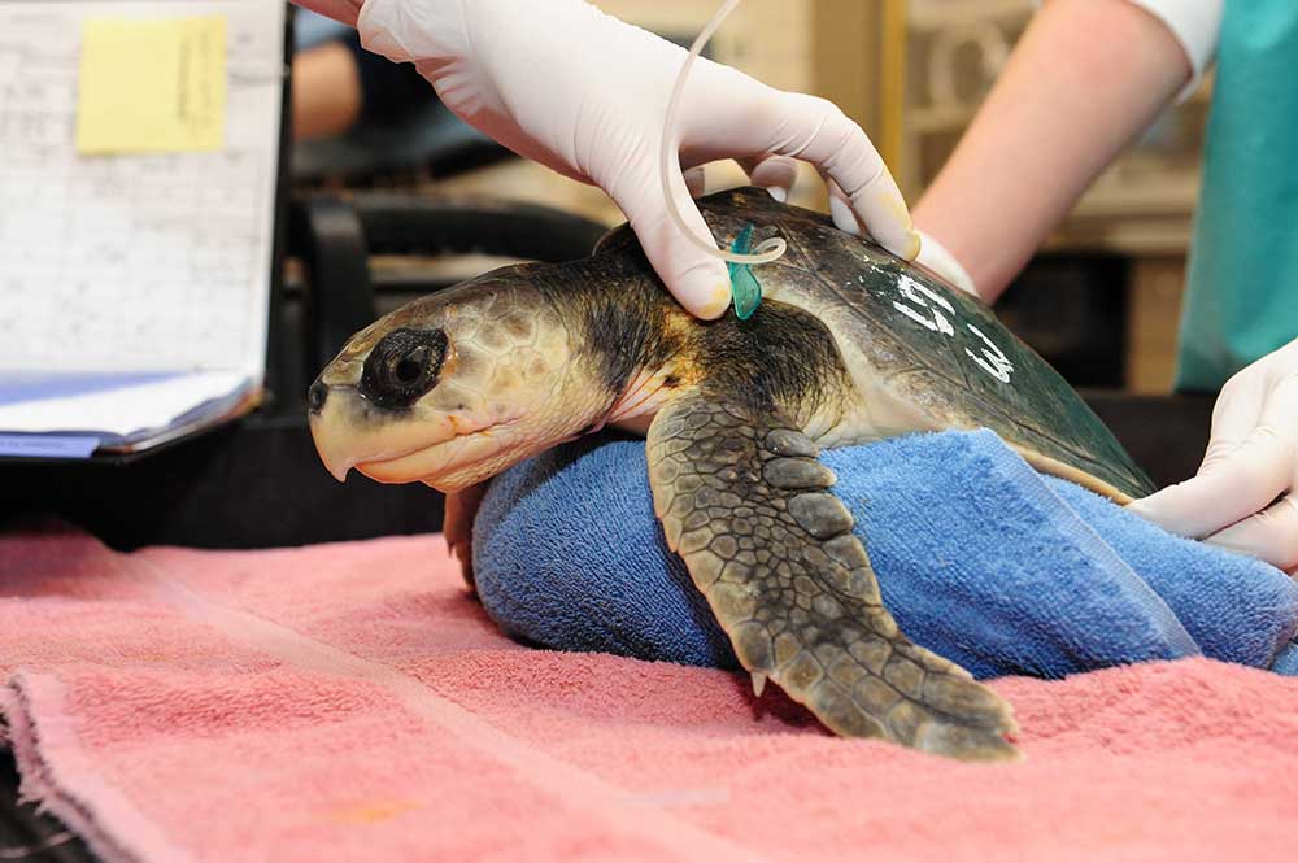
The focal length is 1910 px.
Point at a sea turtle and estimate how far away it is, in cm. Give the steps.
Pixel: (731, 435)
Opposite edges: (361, 331), (1140, 493)
Size in the image = sqrt((1140 - 361)^2 + (493 - 331)^2) = 796 px
True size ≈ 26.7 cm
Distance = focal length * true size / size in the image = 1910 * 26.7 / 796 = 64.1 cm
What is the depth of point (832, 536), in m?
0.579
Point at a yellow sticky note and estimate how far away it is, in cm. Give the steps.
Pixel: (152, 85)
Opposite edges: (77, 107), (225, 64)
Size in the image = sqrt((225 - 77)^2 + (107 - 64)^2) = 154 px
True size ≈ 8.1 cm
Distance = focal length * true size / size in the image = 1910 * 8.1 / 154 = 100.5 cm
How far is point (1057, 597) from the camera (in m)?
0.569
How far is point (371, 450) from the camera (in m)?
0.635
